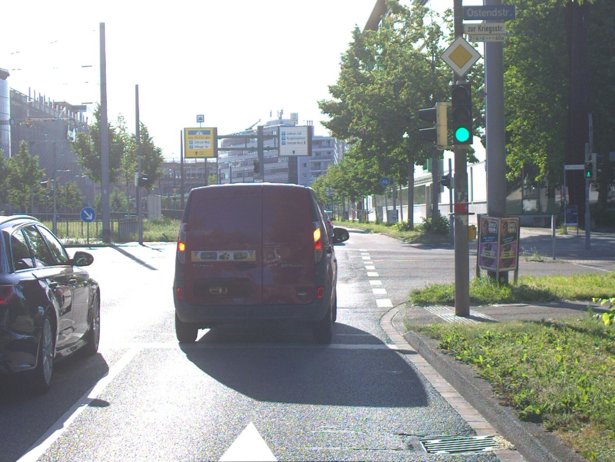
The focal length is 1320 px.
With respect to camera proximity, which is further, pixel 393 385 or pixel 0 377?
pixel 393 385

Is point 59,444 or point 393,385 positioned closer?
point 59,444

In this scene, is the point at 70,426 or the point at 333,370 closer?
the point at 70,426

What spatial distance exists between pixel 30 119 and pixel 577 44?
27.5 m

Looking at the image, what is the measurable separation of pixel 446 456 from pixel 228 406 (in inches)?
89.5

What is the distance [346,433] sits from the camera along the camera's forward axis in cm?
889

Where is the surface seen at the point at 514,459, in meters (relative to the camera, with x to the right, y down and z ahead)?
(1.27, 1.39, 8.11)

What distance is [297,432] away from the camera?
909 centimetres

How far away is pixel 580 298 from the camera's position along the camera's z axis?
20.4 meters

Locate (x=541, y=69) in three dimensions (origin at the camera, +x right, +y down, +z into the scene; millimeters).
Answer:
(12016, -8232, 67892)

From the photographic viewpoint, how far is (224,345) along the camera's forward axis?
14.6 meters

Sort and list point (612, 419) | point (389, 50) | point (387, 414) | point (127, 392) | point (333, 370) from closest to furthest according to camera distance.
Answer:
1. point (612, 419)
2. point (387, 414)
3. point (127, 392)
4. point (333, 370)
5. point (389, 50)

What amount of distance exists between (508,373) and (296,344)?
14.4 ft

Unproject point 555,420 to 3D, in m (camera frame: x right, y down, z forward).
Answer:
(1.59, 1.20, 8.47)

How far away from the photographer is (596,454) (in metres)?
7.15

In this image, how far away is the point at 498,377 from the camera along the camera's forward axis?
419 inches

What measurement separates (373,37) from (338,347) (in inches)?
2143

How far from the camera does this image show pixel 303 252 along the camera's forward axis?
13855mm

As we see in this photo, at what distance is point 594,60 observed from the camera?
208ft

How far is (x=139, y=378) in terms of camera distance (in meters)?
11.8

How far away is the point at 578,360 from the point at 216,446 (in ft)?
13.8

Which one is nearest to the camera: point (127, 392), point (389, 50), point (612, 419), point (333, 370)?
point (612, 419)

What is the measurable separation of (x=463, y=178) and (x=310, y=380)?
41699 millimetres
